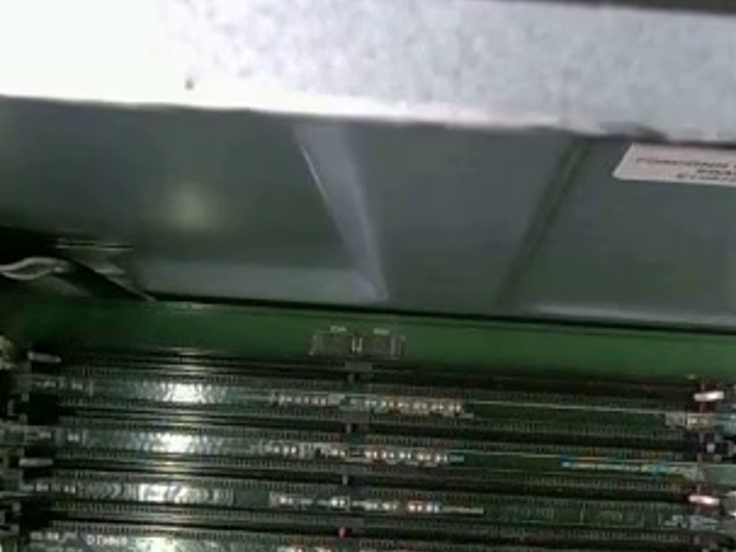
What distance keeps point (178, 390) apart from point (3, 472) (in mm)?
35

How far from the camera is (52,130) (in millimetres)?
110

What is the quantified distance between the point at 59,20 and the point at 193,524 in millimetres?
155

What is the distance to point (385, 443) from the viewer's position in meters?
0.191

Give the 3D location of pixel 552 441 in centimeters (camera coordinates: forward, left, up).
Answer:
(18.8, -3.7, -3.3)

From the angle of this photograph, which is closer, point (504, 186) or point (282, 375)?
point (504, 186)

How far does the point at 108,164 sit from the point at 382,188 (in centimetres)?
3.8

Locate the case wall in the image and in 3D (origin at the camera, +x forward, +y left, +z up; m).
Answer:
[436,62], at (0.049, -0.003, 0.011)

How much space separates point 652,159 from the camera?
0.089 m

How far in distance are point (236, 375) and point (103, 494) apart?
35 millimetres

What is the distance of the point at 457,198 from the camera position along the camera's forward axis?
0.105 meters

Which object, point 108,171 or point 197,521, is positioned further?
point 197,521

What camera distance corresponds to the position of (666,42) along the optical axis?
48 millimetres

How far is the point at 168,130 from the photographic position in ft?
0.343

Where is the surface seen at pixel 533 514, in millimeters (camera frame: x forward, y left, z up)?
(186, -33, -47)

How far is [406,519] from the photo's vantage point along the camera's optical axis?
0.188 meters

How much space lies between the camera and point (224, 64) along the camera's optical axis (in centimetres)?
5.0

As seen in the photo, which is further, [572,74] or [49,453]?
[49,453]
